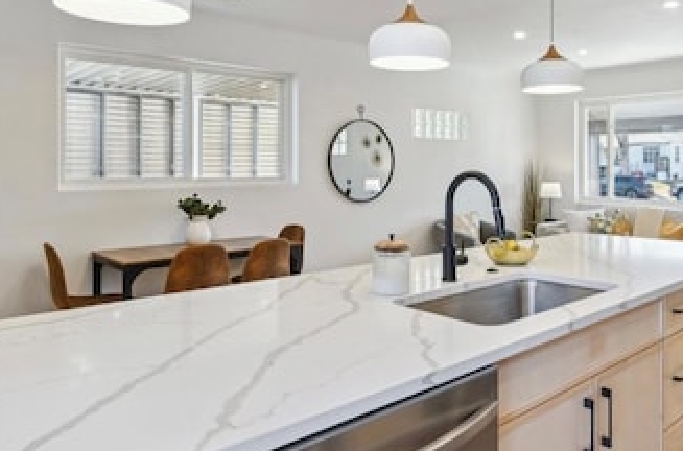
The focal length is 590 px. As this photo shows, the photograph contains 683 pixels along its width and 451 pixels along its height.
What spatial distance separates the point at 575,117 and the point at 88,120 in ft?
17.4

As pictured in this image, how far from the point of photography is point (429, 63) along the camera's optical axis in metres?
2.27

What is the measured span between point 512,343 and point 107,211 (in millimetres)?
3578

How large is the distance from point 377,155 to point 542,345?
438 centimetres

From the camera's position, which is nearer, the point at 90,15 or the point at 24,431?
the point at 24,431

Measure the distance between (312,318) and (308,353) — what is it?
0.30 m

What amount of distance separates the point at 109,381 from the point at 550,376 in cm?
100

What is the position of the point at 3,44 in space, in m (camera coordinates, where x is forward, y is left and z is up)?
(3.90, 2.02, 1.13)

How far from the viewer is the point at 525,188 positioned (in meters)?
7.25

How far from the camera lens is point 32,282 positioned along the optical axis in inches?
160

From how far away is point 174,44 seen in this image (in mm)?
4472

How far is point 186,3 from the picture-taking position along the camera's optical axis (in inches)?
63.1

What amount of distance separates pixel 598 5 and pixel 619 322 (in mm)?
3105

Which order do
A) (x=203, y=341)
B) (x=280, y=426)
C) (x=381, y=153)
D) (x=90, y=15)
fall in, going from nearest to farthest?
1. (x=280, y=426)
2. (x=203, y=341)
3. (x=90, y=15)
4. (x=381, y=153)

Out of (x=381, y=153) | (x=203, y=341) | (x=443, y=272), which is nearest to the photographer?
(x=203, y=341)

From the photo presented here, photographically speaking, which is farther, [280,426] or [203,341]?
[203,341]

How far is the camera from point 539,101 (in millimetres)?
7235

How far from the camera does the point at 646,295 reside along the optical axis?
173cm

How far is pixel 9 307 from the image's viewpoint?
402cm

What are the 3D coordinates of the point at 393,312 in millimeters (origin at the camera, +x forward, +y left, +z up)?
(1652, -157, -234)

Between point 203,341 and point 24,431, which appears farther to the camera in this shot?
point 203,341

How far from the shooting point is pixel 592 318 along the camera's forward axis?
4.98ft

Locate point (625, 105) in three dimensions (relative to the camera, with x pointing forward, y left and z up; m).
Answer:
(6.41, -3.38, 1.42)
